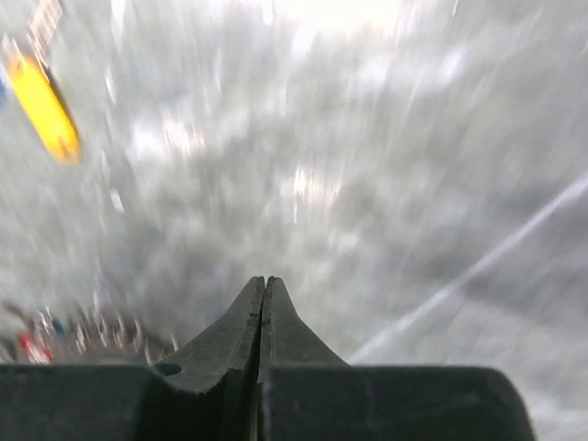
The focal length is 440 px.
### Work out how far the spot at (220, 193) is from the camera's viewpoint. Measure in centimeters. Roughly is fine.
20 cm

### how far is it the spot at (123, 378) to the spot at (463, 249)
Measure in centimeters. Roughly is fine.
16 cm

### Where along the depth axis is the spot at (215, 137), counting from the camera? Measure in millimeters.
192 mm

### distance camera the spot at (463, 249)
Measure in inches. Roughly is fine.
7 in

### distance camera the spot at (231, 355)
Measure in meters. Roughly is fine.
0.08 m

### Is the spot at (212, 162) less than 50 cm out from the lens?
yes

